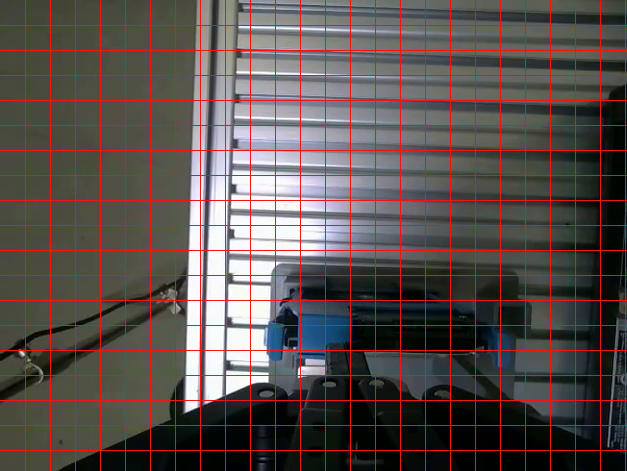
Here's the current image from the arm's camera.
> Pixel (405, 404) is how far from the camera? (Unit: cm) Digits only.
10.8
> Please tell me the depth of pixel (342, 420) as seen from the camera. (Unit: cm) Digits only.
9.5
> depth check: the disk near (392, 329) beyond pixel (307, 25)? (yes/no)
no
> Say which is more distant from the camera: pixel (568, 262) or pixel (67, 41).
pixel (67, 41)
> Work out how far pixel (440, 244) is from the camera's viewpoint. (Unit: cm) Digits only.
34.7
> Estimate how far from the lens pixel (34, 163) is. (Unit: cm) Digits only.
118.6
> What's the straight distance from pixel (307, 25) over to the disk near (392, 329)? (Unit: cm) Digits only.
28.6
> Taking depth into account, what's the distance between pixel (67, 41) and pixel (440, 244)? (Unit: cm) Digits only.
134.3
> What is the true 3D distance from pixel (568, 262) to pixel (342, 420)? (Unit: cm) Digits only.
33.3
